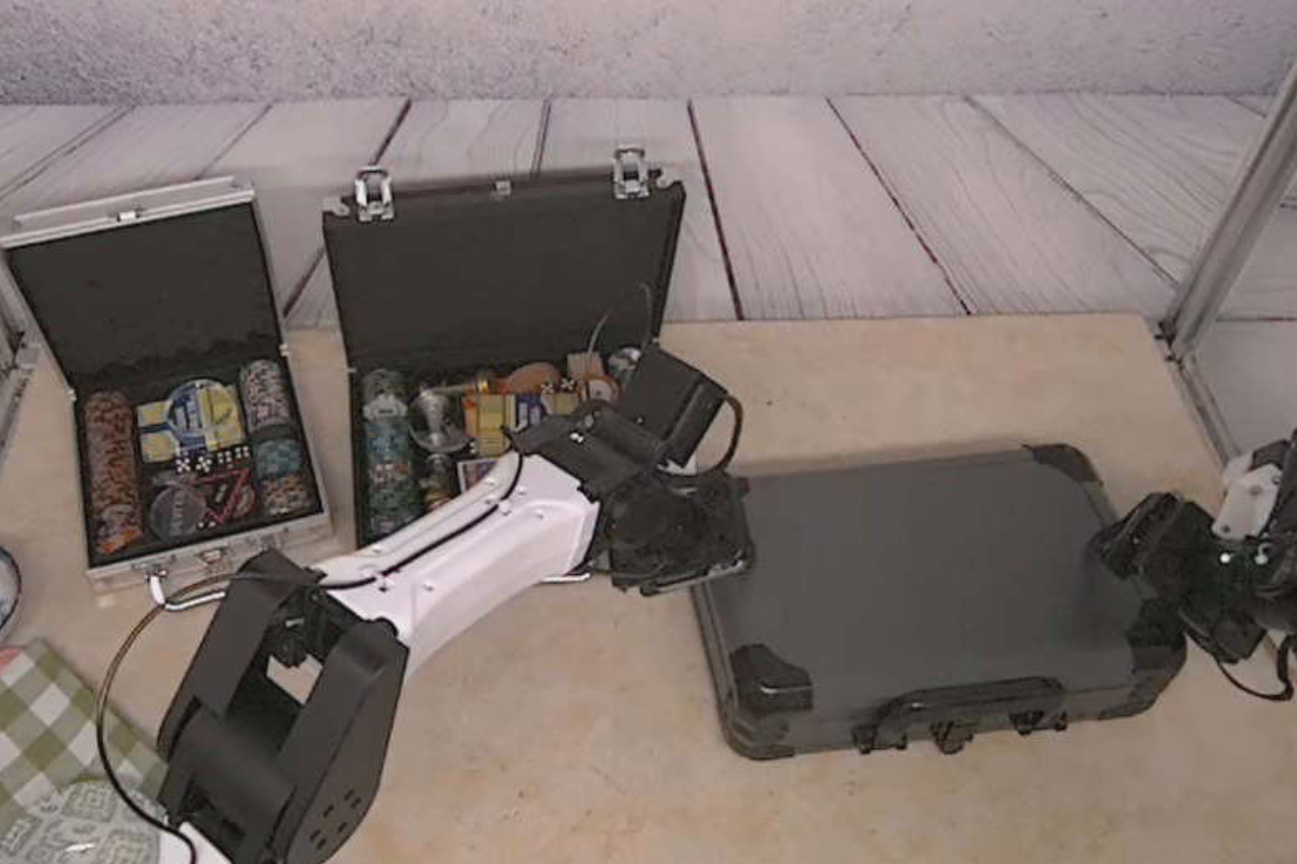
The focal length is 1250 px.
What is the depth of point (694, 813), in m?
0.919
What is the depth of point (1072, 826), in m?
0.909
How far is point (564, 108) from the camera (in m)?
1.088
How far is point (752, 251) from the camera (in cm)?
120.2
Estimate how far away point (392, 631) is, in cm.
57.3
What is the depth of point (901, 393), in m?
1.186
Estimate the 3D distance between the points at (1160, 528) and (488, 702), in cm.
49.9
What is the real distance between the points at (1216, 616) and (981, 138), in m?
0.481
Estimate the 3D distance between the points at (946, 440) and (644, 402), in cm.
48.0
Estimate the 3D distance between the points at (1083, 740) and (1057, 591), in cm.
11.4
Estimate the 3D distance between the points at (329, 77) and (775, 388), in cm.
49.8
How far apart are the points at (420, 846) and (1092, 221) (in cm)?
83.1
